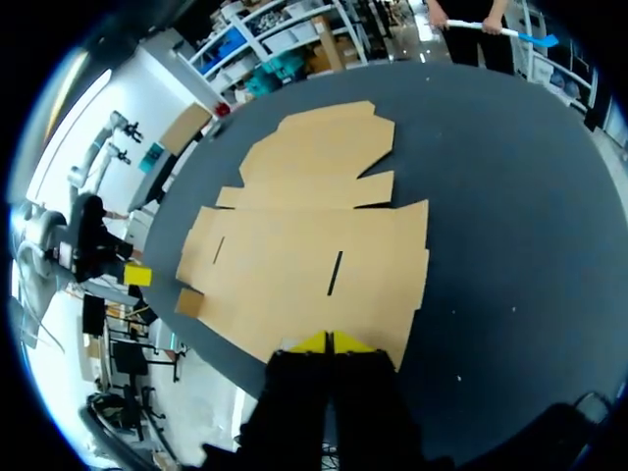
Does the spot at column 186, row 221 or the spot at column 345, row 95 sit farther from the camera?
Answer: That would be the spot at column 186, row 221.
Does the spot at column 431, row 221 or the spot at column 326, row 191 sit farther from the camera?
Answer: That would be the spot at column 326, row 191.
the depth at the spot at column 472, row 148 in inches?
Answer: It's 7.0 in away.
